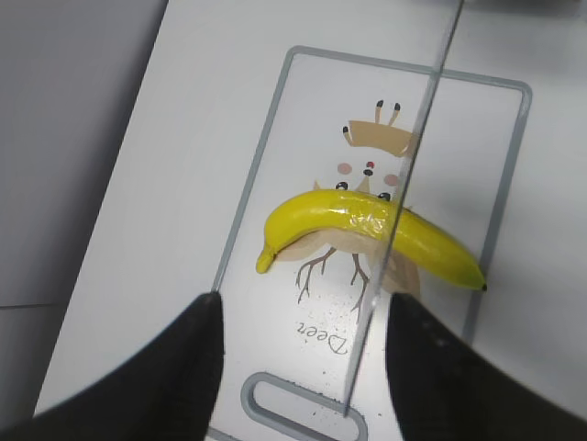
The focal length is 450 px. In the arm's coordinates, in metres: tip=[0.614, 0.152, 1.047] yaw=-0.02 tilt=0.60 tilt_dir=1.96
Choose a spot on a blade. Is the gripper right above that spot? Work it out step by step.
Blade: pixel (365, 307)
Spot straight below the gripper: (385, 305)
Gap right in the image ≈ -0.016 m
Gap up in the image ≈ -0.001 m
Image right, in the arm's axes = (cos(yaw), sin(yaw)) = (cos(-0.02), sin(-0.02)) = (1.000, -0.020)
Image up, in the arm's axes = (-sin(yaw), cos(yaw)) = (0.020, 1.000)
Move = gap right × image right + gap up × image up = -0.016 × (1.000, -0.020) + (-0.001) × (0.020, 1.000) = (-0.016, -0.001) m
Target = tip + move = (0.614, 0.152) + (-0.016, -0.001) = (0.598, 0.151) m
Distance to move = √((-0.016)² + (-0.001)²) = 0.016 m
Lined up (within 0.02 m)? 0.016 < 0.02, so yes
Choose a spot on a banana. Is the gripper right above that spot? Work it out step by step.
Banana: pixel (355, 211)
Spot straight below the gripper: (385, 305)
Gap right in the image ≈ -0.017 m
Gap up in the image ≈ 0.074 m
Image right, in the arm's axes = (cos(yaw), sin(yaw)) = (cos(-0.02), sin(-0.02)) = (1.000, -0.020)
Image up, in the arm's axes = (-sin(yaw), cos(yaw)) = (0.020, 1.000)
Move = gap right × image right + gap up × image up = -0.017 × (1.000, -0.020) + 0.074 × (0.020, 1.000) = (-0.016, 0.074) m
Target = tip + move = (0.614, 0.152) + (-0.016, 0.074) = (0.598, 0.226) m
Distance to move = √((-0.016)² + 0.074²) = 0.076 m
Lined up (within 0.02 m)? 0.076 ≥ 0.02, so no
